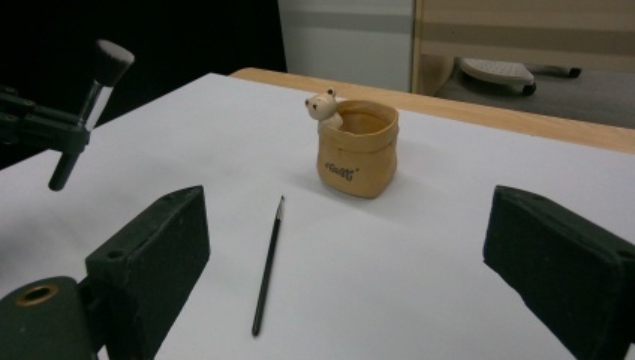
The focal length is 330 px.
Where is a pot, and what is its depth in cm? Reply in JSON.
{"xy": [357, 147], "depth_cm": 29.3}
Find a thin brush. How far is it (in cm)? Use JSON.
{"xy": [267, 263], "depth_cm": 27.9}
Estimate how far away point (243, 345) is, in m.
0.229
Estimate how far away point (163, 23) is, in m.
1.335
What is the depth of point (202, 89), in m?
0.631
